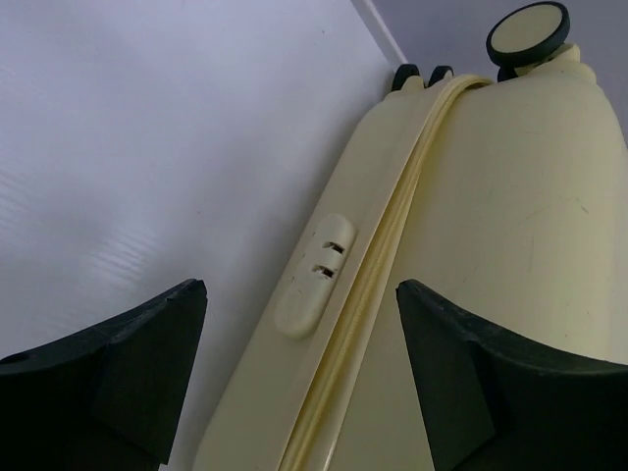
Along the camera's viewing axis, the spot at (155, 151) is 23.4cm out.
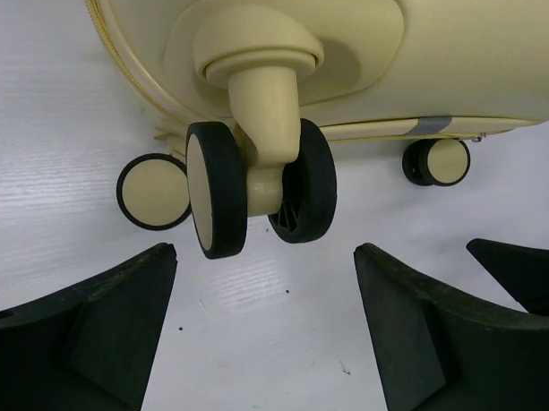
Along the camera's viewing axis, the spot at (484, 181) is 46.5cm out.
